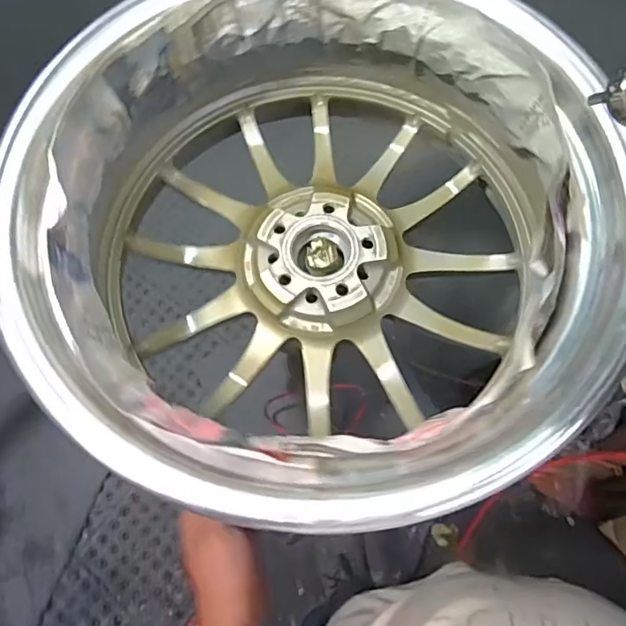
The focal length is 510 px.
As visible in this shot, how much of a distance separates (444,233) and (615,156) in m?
1.11

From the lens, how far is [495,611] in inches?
15.10

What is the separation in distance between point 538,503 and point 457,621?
112.5 centimetres

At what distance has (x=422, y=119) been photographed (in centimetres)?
58.6

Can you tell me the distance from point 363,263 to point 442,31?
243 millimetres

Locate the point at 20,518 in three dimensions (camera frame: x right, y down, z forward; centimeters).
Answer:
(-75.6, 50.7, 143.6)

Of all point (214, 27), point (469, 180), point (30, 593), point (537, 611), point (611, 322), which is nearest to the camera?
point (611, 322)

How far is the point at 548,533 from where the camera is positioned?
137.8 cm

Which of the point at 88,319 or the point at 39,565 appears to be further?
the point at 39,565

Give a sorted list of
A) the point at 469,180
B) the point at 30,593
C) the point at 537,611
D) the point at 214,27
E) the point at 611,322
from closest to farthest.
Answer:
the point at 611,322, the point at 537,611, the point at 214,27, the point at 469,180, the point at 30,593

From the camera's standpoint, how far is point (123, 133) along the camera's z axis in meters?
0.47

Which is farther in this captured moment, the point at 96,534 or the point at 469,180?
the point at 96,534

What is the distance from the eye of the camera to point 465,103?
544mm

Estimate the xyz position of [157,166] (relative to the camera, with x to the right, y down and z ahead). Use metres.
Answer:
(-0.177, -0.173, 0.565)

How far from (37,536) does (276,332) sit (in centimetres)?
123.6

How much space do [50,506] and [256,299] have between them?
1.19 meters

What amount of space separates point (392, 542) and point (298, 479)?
3.807 ft

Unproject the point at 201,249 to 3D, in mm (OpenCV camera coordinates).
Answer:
(-118, -73, 542)

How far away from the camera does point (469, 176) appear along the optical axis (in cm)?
56.6

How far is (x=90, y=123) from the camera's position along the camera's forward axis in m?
0.42

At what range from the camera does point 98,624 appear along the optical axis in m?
1.37

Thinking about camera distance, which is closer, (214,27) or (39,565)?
(214,27)

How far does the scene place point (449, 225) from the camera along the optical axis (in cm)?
146.1
